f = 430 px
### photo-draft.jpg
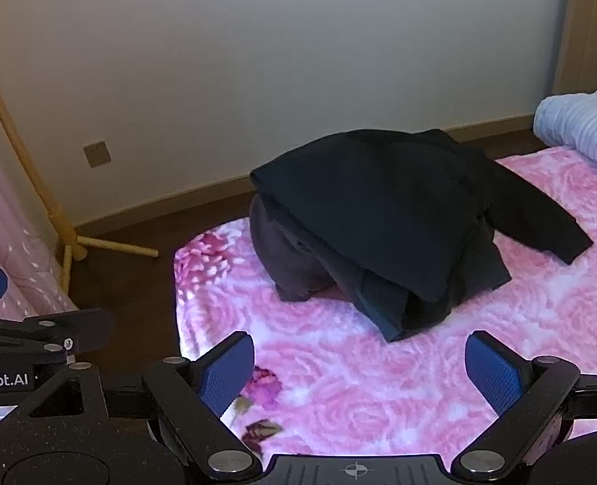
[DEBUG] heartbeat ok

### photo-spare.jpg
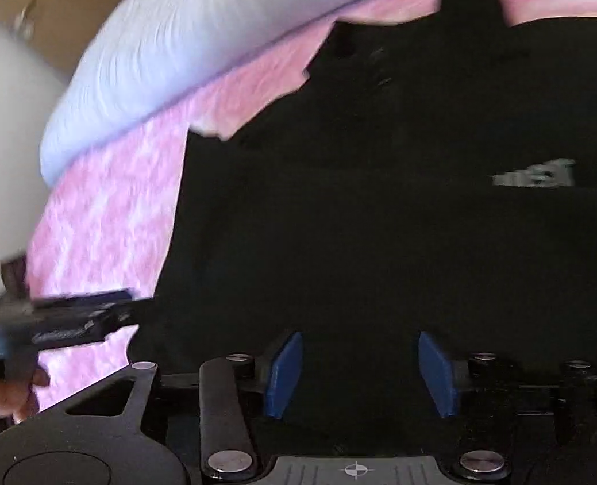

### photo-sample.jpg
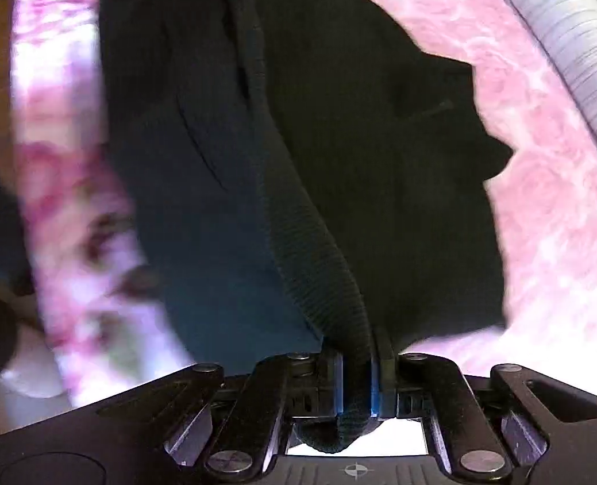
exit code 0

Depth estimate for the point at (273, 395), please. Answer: 77 mm
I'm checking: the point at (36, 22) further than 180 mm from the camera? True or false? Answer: true
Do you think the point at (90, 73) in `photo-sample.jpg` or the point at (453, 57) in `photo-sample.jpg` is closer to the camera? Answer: the point at (90, 73) in `photo-sample.jpg`
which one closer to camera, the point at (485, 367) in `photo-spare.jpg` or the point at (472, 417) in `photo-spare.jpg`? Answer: the point at (472, 417) in `photo-spare.jpg`
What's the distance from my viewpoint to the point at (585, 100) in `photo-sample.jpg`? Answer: 551 mm
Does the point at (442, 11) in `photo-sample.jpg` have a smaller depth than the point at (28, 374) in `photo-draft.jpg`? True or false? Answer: false
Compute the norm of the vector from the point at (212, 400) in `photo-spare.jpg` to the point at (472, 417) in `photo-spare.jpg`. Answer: 50 mm
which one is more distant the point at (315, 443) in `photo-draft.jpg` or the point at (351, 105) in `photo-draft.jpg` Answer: the point at (351, 105) in `photo-draft.jpg`
